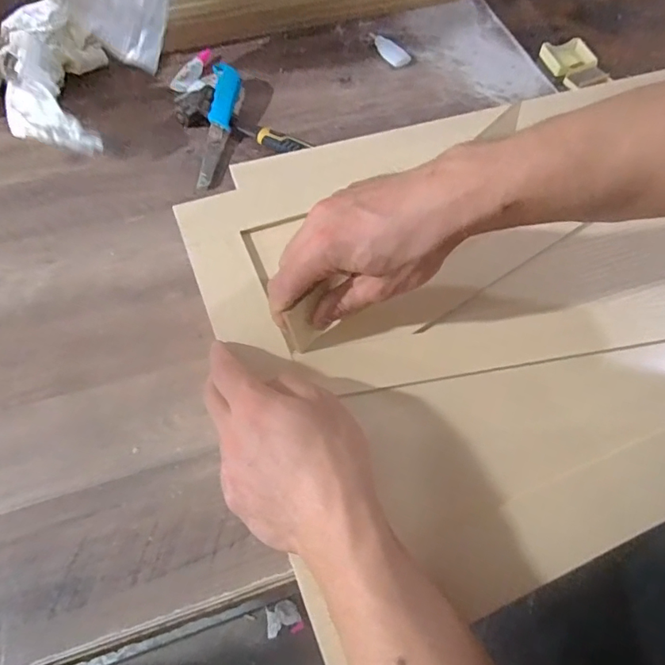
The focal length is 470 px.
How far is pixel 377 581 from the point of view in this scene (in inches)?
8.72

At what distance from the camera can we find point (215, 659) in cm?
109.6

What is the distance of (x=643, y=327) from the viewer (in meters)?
0.36

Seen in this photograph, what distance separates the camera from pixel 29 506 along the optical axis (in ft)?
1.50

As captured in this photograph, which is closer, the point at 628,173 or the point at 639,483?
the point at 628,173

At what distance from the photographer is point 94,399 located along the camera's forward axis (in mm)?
515

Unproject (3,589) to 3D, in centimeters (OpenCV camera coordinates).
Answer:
(-29.0, 22.8, 41.9)

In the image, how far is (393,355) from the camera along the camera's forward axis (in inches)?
13.89

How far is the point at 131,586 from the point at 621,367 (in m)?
0.46

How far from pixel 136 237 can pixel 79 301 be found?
4.25 inches

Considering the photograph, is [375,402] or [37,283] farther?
[37,283]

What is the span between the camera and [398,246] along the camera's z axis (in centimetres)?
27.9

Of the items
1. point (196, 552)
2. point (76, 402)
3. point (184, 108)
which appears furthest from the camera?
point (184, 108)

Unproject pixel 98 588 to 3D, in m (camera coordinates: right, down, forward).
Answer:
(-0.208, 0.229, 0.419)

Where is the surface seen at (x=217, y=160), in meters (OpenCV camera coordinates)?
(-0.162, -0.244, 0.689)

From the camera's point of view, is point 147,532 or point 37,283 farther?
point 37,283

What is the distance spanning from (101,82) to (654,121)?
78.7 cm

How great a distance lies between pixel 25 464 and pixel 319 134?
1.914 feet

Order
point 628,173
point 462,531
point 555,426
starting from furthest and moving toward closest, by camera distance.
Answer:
point 555,426
point 462,531
point 628,173

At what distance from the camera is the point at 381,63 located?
81.7 centimetres

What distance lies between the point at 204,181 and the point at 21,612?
1.730 feet

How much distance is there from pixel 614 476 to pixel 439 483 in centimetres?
12.0

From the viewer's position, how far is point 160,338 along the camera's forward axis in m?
0.55
